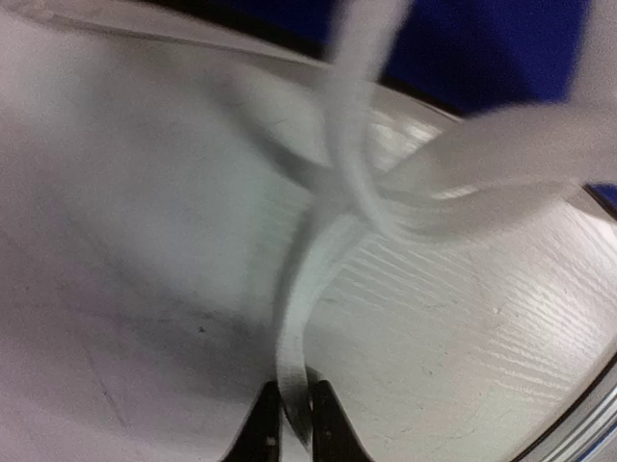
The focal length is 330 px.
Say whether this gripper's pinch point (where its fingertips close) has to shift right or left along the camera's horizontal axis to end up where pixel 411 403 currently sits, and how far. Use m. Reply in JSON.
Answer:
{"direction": "right", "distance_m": 0.039}

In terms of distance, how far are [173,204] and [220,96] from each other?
0.088 feet

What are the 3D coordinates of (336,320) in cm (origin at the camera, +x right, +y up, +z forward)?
(1.0, -2.6, 8.5)

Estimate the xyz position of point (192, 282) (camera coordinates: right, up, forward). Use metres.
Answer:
(-0.027, -0.015, 0.079)

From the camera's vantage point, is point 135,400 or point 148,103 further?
point 135,400

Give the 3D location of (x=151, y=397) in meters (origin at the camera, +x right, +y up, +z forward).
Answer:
(-0.051, -0.059, 0.094)

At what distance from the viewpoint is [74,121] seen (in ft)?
0.209

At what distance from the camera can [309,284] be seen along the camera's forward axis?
0.081 meters

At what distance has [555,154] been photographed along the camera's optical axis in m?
0.070

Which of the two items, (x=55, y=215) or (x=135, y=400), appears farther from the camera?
(x=135, y=400)

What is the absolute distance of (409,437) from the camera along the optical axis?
0.356 feet

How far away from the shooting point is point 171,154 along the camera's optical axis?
0.224 feet

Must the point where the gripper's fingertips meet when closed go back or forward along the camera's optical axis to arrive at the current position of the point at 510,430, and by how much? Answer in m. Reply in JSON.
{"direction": "forward", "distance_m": 0.024}

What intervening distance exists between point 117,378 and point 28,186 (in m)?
0.067

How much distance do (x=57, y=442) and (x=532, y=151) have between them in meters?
0.226

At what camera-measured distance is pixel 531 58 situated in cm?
6.3

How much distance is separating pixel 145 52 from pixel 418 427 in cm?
15.1

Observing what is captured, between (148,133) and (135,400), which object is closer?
(148,133)

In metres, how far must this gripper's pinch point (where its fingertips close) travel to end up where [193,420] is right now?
0.042

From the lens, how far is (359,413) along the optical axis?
100mm

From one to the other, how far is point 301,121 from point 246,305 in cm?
4.7

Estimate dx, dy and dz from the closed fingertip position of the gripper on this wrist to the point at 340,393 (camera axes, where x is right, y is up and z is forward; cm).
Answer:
(1.3, -0.2, 0.2)

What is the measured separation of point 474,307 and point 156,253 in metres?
0.091

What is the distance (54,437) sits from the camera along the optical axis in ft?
0.347

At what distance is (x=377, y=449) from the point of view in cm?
11.0
